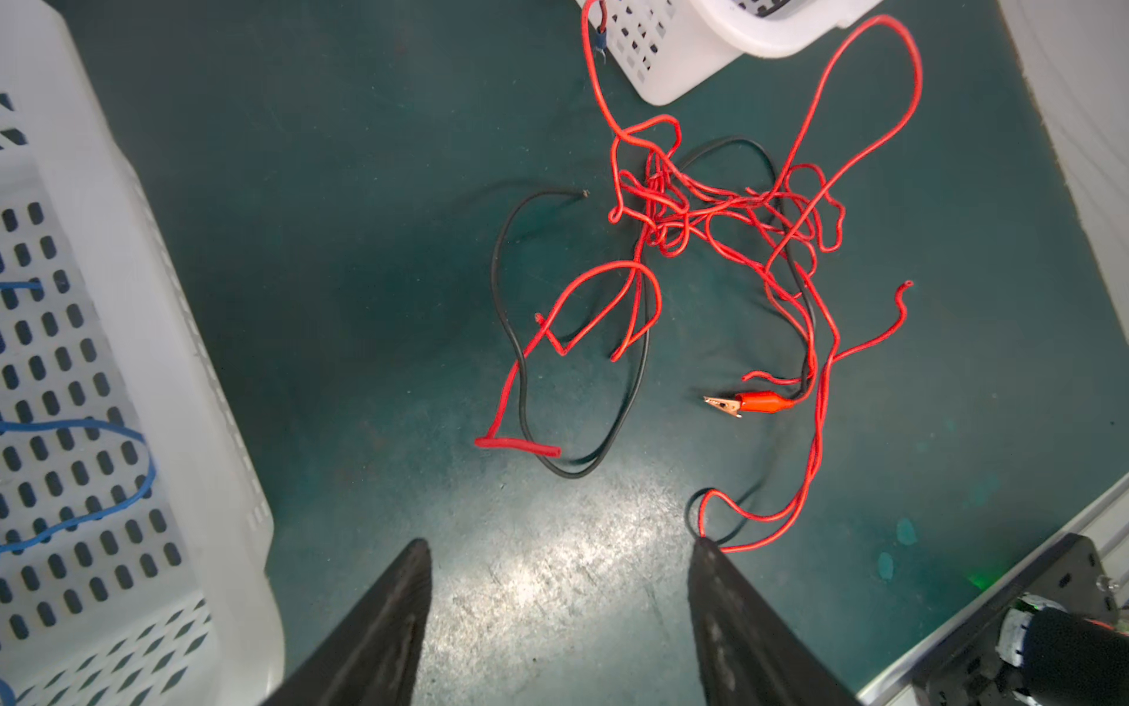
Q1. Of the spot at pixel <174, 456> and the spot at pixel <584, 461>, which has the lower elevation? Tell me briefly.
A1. It's the spot at pixel <584, 461>.

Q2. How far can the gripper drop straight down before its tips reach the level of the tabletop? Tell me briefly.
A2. The tips are 133mm up.

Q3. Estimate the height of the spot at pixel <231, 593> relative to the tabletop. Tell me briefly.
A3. Its height is 105mm.

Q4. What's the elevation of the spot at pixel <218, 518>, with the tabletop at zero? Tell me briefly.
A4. It's 104mm up.

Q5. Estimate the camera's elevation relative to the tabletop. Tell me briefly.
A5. The camera is at 229mm.

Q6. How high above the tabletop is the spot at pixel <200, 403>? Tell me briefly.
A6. It's 104mm up.

